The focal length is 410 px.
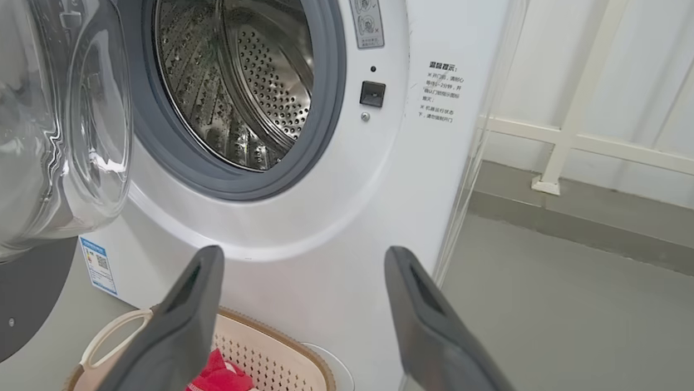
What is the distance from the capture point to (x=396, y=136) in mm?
374

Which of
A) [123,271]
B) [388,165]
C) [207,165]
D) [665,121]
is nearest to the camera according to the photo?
[388,165]

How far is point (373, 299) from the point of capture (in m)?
0.46

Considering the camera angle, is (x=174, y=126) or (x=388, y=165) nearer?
(x=388, y=165)

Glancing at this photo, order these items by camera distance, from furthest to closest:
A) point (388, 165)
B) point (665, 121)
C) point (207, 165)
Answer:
point (665, 121) → point (207, 165) → point (388, 165)

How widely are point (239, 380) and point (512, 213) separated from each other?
87.7cm

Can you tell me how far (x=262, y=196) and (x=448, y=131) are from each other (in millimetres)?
234

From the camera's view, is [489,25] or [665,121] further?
[665,121]

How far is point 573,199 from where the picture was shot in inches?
45.09

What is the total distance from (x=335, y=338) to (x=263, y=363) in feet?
0.36

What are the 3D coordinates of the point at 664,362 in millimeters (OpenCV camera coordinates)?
(551, 291, 772)

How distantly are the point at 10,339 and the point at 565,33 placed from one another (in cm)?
119.5

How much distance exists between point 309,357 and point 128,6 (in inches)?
18.95

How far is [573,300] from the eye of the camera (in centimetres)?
89.4

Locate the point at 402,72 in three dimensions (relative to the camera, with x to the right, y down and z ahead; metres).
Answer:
(0.047, -0.106, 0.362)

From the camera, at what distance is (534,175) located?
120.8 cm

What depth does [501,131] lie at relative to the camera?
111.2cm

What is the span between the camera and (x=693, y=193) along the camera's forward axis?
1.15 metres

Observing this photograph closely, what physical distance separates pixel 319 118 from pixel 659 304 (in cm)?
89.9

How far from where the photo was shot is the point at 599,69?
97.7 centimetres

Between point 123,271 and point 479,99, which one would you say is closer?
point 479,99

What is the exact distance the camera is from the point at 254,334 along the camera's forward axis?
0.53m

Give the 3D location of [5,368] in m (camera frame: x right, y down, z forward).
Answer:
(-0.518, 0.265, 0.547)
